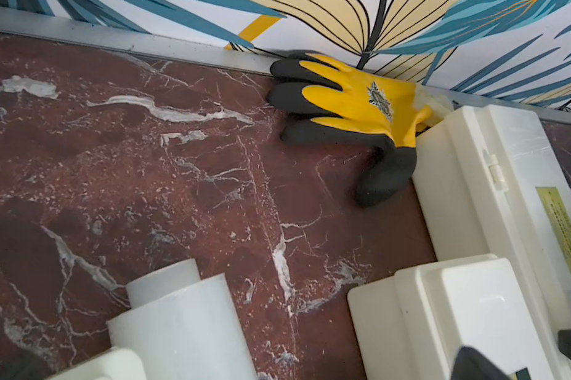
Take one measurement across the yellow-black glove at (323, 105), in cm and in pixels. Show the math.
True size ≈ 15.1 cm
Opposite edges: (273, 76), (416, 159)
Apparent size = √((416 − 273)² + (159 − 76)²) = 165 px
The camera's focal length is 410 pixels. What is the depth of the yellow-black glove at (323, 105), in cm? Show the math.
Distance = focal length × true size / apparent size = 410 × 15.1 / 165 = 37.5 cm
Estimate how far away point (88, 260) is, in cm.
25.0
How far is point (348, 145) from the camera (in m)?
0.39
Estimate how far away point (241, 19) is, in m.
0.37
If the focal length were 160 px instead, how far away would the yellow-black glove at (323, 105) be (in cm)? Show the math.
Distance = focal length × true size / apparent size = 160 × 15.1 / 165 = 14.6 cm
